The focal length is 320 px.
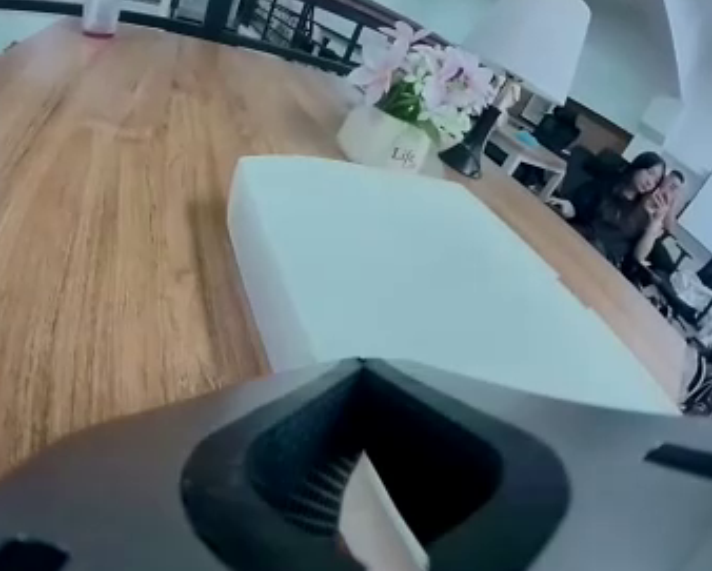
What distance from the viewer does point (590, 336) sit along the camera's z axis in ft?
0.669

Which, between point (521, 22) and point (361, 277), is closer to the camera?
point (361, 277)

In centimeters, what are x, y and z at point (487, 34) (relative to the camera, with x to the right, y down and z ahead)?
(21.6, -38.7, 37.9)

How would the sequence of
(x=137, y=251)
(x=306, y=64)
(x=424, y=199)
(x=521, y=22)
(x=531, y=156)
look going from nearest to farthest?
(x=137, y=251) → (x=424, y=199) → (x=521, y=22) → (x=306, y=64) → (x=531, y=156)

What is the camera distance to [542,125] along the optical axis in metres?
2.245

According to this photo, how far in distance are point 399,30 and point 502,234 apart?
292 millimetres

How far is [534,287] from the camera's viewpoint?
22.1cm

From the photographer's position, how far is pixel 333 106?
0.541 meters

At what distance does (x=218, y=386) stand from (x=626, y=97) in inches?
178.42

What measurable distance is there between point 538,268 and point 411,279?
14.2 centimetres

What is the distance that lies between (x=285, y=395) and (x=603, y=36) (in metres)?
4.871

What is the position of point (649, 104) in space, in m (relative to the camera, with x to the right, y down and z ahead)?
(3.374, -1.809, 2.403)

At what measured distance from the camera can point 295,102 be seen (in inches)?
18.63

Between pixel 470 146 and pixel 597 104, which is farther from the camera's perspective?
pixel 597 104

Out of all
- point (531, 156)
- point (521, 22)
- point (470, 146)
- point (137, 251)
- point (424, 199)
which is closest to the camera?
point (137, 251)

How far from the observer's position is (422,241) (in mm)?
202

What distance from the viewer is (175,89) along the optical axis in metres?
0.344

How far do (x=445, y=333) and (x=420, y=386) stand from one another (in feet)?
0.245

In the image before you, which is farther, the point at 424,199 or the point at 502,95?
the point at 502,95

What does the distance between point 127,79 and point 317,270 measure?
0.423 m

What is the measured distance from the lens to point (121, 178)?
0.213 meters

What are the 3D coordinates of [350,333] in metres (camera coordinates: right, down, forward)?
(-0.002, 0.022, 0.144)

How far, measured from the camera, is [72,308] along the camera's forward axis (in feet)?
0.473
